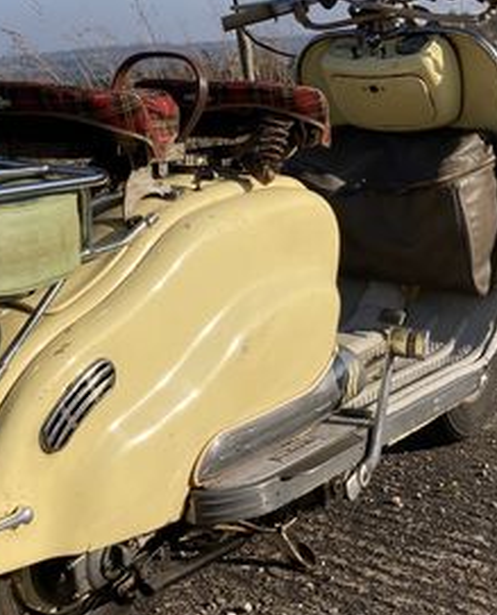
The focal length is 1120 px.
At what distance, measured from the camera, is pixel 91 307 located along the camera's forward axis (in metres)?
2.30

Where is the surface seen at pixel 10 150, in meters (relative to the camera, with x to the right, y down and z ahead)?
(-0.54, -0.35, 2.51)

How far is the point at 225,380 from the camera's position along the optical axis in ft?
8.16

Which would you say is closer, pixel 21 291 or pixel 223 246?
pixel 21 291

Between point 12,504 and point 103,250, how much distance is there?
0.55 m

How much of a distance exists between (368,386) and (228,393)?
80 centimetres

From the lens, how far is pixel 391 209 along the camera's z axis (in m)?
3.78

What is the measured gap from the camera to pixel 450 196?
12.0ft

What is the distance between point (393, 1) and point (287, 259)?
1334mm

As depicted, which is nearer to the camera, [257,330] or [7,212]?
[7,212]

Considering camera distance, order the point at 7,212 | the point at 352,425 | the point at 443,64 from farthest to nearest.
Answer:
the point at 443,64, the point at 352,425, the point at 7,212

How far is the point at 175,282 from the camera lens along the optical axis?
240 cm

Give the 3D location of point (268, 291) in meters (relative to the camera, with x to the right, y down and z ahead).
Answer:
(0.05, -0.04, 2.64)

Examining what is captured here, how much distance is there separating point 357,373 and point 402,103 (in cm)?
110

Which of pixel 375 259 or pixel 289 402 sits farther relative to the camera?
pixel 375 259

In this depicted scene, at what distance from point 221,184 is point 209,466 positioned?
2.28ft

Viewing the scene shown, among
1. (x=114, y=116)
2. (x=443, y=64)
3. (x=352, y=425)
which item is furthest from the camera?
(x=443, y=64)

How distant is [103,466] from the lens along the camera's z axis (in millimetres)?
2214

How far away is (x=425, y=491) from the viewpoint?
11.3 feet

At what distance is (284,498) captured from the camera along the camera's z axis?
2542 millimetres

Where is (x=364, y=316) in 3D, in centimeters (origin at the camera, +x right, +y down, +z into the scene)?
(40, 3, 393)

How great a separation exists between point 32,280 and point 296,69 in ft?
7.07

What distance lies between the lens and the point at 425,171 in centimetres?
365
